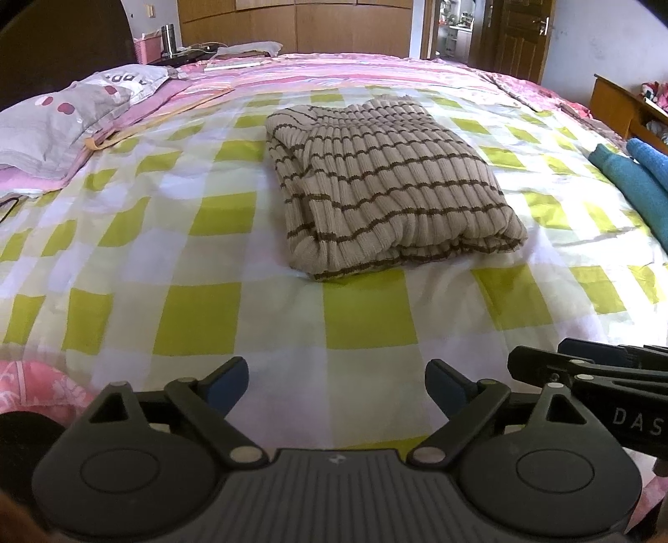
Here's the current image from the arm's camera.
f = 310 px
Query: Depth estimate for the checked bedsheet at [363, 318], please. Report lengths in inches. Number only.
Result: 7.6
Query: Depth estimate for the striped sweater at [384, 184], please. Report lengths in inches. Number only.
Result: 8.3
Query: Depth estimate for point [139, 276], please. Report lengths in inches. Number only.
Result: 8.3
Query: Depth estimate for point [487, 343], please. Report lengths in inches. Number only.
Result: 7.2
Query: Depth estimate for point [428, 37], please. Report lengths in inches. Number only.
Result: 80.7
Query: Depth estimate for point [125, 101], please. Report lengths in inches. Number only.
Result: 19.7
